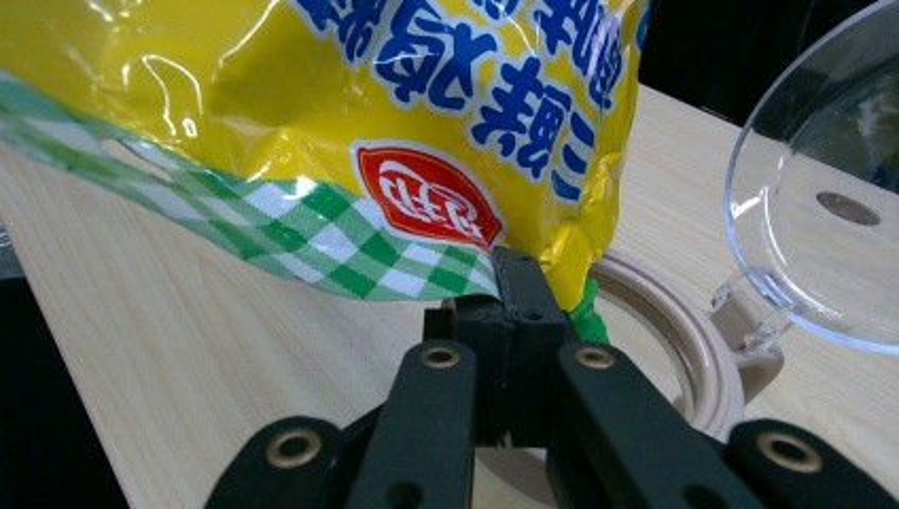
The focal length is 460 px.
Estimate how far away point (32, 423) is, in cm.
17.8
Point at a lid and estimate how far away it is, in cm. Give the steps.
Location: (813, 174)
Edges: (812, 47), (812, 329)
Span in pixels = 329 - 47 = 282 px
Actual span ≈ 7.2 cm
Distance = focal length * actual span / span in pixels = 460 * 7.2 / 282 = 11.7 cm
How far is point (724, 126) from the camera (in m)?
0.49
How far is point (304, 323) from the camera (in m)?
0.23
